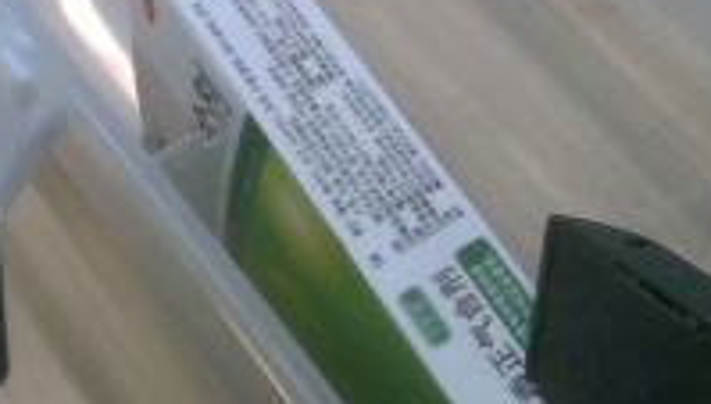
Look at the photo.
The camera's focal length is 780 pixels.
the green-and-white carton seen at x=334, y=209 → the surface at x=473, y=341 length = 3.5 centimeters
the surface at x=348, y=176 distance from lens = 15.4 centimeters
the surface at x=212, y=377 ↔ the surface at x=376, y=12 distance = 14.7 centimeters
